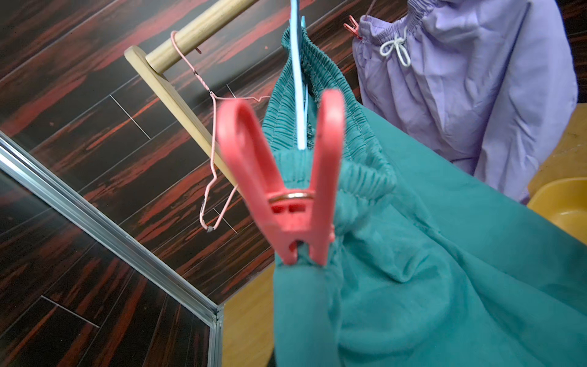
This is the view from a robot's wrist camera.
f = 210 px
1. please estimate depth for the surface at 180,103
346 millimeters
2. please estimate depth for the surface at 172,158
517 millimeters
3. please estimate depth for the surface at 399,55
374 millimeters
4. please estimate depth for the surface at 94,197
488 millimeters
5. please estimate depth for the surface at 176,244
589 millimeters
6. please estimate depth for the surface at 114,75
434 millimeters
